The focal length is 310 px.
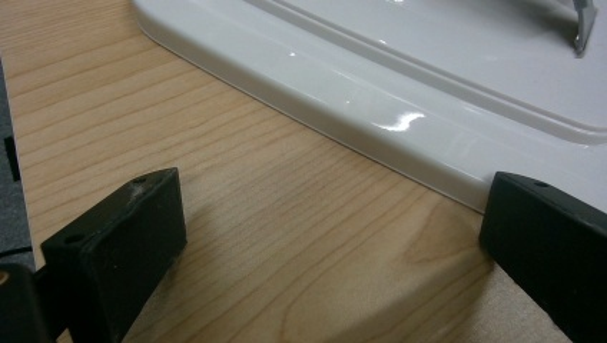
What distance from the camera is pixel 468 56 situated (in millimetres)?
116

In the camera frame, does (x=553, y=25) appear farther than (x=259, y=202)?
Yes

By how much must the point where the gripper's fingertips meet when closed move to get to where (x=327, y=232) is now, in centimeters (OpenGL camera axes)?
(-0.2, -1.2, 1.3)

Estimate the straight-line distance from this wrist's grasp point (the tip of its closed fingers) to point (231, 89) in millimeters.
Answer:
57

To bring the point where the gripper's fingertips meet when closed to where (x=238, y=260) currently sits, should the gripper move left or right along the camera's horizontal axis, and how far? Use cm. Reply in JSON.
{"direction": "left", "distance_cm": 3.0}

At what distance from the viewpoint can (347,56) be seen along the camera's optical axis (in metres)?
0.125

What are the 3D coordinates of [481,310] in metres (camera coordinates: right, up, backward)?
(0.052, -0.041, -0.090)

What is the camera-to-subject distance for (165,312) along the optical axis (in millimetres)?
90

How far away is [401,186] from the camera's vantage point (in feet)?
0.346

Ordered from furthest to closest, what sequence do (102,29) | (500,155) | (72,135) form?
(102,29) → (72,135) → (500,155)

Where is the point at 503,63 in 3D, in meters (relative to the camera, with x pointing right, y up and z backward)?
(0.073, 0.040, -0.112)

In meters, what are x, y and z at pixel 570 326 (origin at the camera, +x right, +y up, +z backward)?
(0.054, -0.032, -0.063)

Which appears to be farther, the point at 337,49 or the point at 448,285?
the point at 337,49

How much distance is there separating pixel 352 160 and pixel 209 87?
0.212 ft

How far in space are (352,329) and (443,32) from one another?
0.400 ft

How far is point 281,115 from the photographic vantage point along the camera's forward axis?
12.0 centimetres

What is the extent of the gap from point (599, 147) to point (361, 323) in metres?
0.092

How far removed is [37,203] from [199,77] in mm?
72

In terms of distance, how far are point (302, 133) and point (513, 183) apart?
0.068 meters

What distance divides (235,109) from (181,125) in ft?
0.070

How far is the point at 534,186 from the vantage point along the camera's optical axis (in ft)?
0.244

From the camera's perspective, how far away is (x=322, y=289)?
0.093 m

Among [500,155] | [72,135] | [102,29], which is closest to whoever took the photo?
[500,155]

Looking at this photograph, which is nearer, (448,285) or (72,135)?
(448,285)

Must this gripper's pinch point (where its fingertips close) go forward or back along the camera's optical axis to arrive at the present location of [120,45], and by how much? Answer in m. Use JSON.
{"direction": "forward", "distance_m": 0.022}

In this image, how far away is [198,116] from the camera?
0.120m

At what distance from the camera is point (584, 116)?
0.100m
